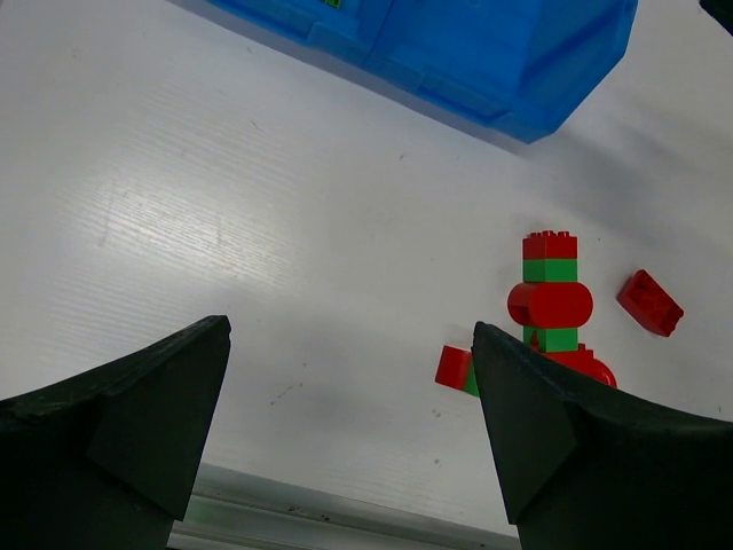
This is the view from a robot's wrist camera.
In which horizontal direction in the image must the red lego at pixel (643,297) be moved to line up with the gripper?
left
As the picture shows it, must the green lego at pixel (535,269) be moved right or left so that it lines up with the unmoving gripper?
left
